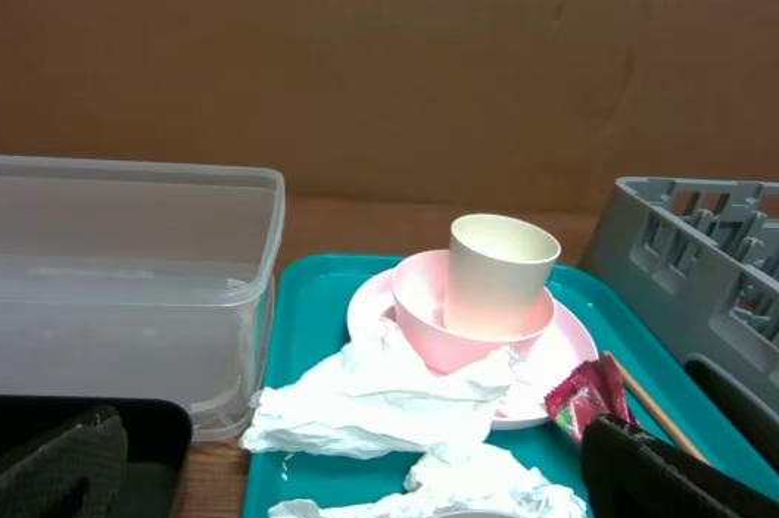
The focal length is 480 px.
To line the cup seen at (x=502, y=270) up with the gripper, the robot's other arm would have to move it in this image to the left.
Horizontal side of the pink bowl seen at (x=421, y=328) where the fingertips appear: left
